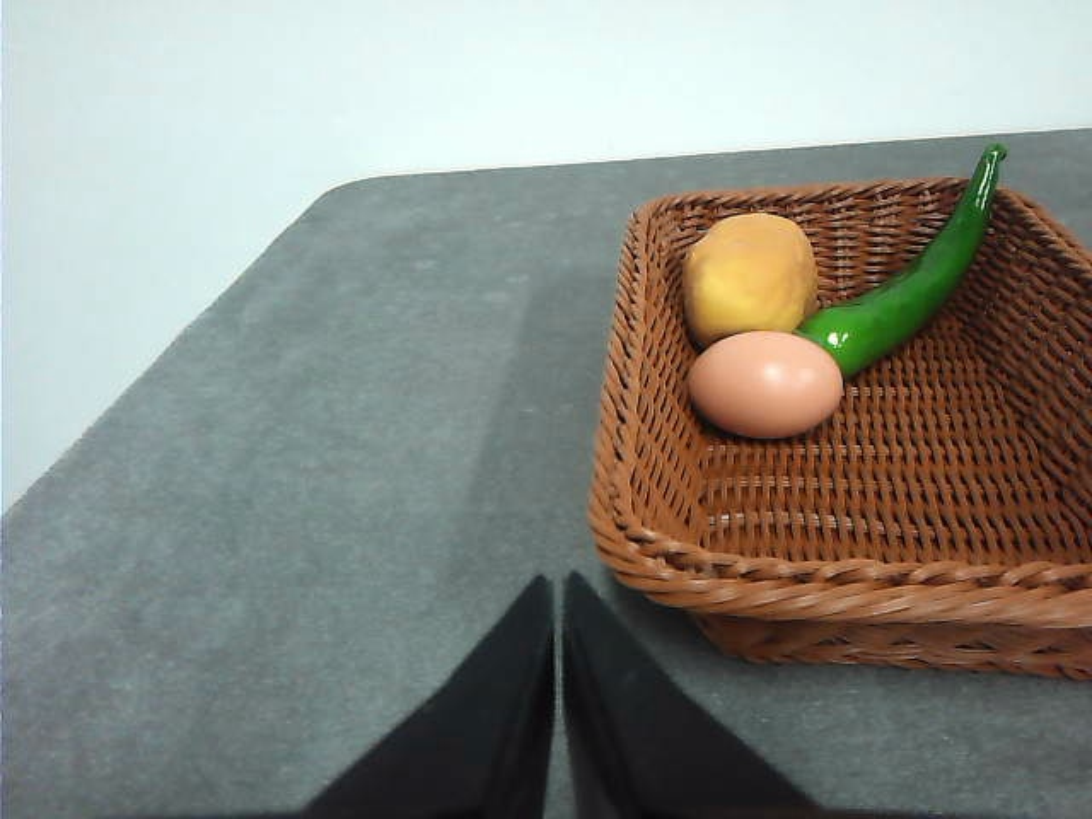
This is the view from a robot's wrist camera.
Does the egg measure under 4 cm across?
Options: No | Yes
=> No
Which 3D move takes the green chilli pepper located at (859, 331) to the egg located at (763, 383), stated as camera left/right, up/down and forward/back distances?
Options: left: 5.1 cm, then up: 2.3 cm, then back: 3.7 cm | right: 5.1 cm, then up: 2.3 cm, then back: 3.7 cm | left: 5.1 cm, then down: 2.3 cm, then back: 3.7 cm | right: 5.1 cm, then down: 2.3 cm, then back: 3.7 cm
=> left: 5.1 cm, then down: 2.3 cm, then back: 3.7 cm
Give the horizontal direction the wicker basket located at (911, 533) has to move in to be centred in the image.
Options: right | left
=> left
